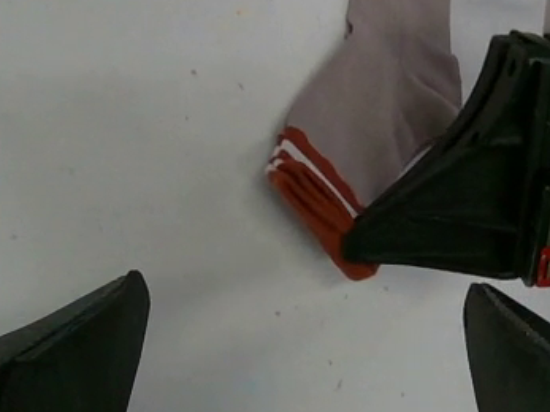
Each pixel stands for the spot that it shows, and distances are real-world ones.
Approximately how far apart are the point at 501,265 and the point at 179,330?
150 mm

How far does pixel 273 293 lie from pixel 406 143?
128 mm

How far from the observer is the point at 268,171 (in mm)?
291

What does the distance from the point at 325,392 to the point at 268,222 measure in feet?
0.32

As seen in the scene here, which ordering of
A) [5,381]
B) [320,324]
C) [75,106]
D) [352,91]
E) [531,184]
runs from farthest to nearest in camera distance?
[352,91], [320,324], [75,106], [531,184], [5,381]

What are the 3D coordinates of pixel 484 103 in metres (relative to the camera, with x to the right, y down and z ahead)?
(0.092, -0.045, 0.267)

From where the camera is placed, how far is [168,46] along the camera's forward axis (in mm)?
299

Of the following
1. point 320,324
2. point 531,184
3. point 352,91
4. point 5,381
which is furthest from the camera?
point 352,91

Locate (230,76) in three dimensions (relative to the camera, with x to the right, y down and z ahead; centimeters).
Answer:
(-2.2, -6.4, 31.5)

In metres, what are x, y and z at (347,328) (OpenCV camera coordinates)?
(0.041, 0.068, 0.340)

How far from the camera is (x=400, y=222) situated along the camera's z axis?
27.7 cm

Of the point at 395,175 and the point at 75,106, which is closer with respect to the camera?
the point at 75,106

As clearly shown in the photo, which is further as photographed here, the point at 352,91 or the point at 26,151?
the point at 352,91

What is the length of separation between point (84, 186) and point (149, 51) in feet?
0.23

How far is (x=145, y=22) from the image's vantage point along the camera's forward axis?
29.3 cm

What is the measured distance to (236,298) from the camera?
12.06 inches

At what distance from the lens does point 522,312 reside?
4.61 inches

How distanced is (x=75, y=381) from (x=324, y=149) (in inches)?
9.61

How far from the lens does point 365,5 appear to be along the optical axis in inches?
14.36

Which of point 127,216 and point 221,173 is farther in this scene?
point 221,173

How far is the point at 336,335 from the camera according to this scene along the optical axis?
0.34 meters

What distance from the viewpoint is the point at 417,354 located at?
1.200ft

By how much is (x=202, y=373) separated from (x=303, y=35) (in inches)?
7.28
